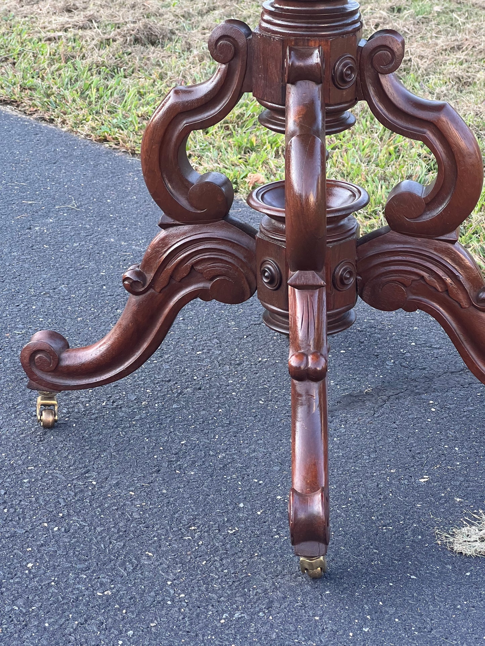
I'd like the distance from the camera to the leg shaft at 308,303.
approx. 4.4 feet

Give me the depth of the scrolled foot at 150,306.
approx. 4.9 feet

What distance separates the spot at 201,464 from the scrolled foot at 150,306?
approx. 0.6 feet

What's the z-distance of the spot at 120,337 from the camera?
approx. 4.9 feet

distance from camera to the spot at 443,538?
approx. 4.4 feet

